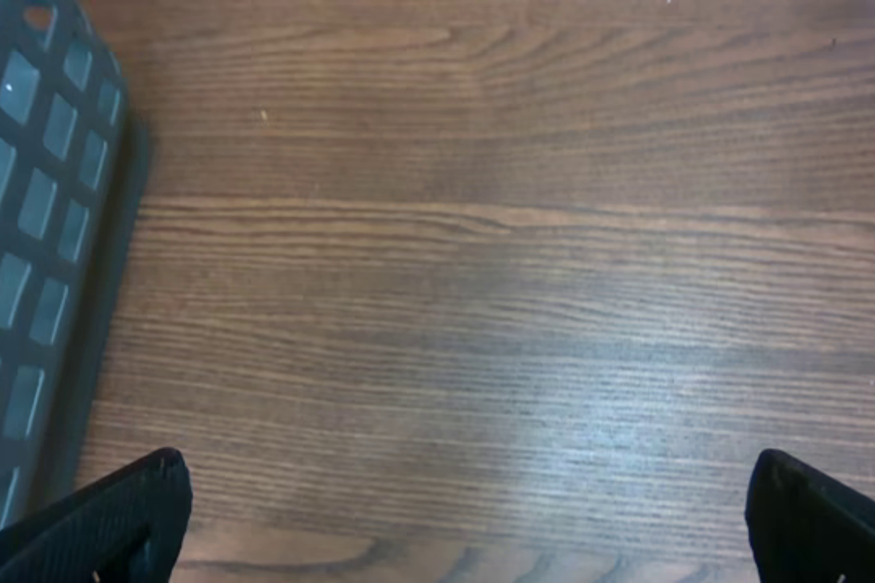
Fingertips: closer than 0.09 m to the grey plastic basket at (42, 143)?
No.
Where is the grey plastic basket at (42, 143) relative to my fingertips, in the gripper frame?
Left: 0.162 m, up: 0.036 m and forward: 0.136 m.
